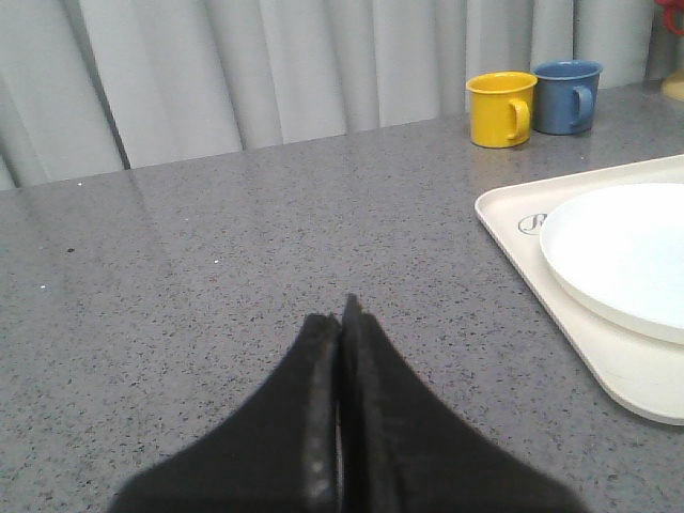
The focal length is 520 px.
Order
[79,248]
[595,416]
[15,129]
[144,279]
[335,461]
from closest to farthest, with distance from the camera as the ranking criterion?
[335,461] → [595,416] → [144,279] → [79,248] → [15,129]

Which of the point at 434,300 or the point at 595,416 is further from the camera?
the point at 434,300

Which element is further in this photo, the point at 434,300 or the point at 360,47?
the point at 360,47

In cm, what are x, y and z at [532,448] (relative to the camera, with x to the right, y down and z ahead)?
(9.7, 11.0, 27.0)

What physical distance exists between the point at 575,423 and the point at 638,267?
153 mm

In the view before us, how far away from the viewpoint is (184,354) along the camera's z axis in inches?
14.50

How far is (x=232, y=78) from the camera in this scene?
26.78 inches

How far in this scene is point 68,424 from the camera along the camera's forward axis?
32.6 cm

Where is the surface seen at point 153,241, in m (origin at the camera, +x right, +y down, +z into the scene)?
(-0.188, 0.008, 0.523)

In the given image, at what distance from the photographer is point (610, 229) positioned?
42.3 cm

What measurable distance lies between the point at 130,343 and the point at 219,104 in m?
0.383

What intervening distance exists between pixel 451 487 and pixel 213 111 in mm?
674

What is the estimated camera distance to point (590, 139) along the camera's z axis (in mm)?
597

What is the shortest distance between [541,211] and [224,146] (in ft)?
1.392

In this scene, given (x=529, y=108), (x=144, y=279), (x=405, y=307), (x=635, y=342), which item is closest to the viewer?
(x=635, y=342)

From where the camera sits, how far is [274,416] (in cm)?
7.7

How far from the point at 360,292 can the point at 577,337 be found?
0.505 ft

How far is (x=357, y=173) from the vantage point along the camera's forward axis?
0.600 metres

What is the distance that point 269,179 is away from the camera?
0.622m

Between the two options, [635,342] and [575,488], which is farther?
[635,342]

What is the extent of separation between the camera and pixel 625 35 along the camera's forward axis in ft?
2.292

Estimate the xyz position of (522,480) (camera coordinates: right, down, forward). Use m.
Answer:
(0.021, 0.029, 0.062)

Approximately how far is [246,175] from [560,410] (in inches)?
17.87
